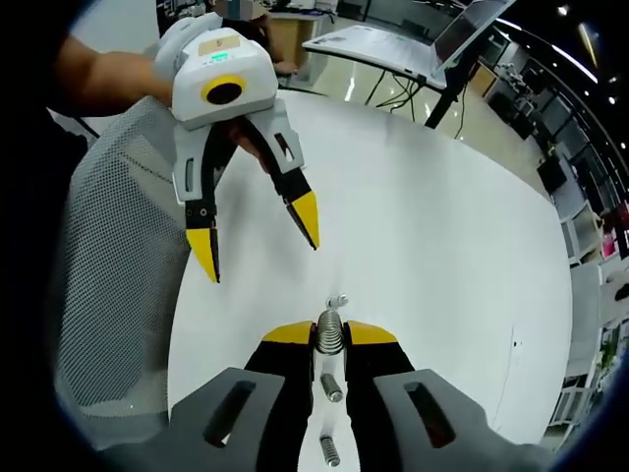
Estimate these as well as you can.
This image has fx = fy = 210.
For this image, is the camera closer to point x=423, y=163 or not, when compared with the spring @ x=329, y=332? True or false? False
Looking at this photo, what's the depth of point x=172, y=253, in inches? 9.6 in
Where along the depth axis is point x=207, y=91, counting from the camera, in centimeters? 8.5 cm
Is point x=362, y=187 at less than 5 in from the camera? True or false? False
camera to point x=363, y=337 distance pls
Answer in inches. 3.4 in
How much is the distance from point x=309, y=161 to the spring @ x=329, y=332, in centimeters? 26.6 cm
